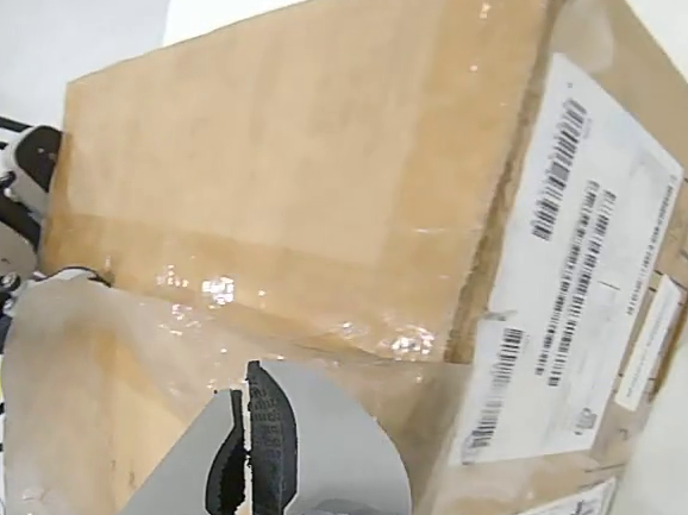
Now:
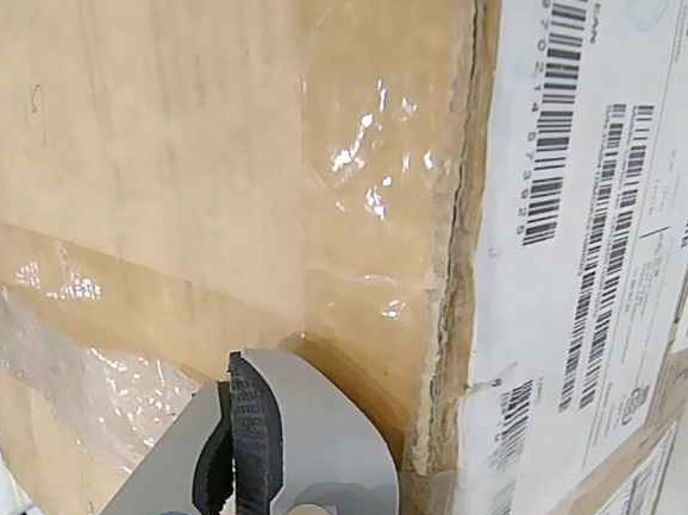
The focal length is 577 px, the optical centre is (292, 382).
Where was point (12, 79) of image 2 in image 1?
[187, 121]
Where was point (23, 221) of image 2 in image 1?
[148, 222]
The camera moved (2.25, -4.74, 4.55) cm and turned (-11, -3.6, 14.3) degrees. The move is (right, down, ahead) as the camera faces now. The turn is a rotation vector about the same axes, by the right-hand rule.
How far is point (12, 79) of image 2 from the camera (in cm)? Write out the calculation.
Match in image 1: (187, 121)
Lens distortion: too large to triangulate
Estimated depth ≈ 16.8 cm
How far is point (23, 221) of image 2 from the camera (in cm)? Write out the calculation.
Match in image 1: (148, 222)
Lens distortion: small
With the camera's turn undone = (148, 222) rotated by (11, 3.6, -14.3) degrees = (126, 139)
Shift in x = 126 − 23 = 103 px
Pixels from centre = 126 − 292 = -166 px
Depth = (focal length × move right − pixels from centre × move ahead) ÷ shift = (577 × 2.25 − (-166) × 4.55) ÷ 103 = (1298.25 − (-755.3)) ÷ 103 = 2053.55 ÷ 103 = 19.9 cm
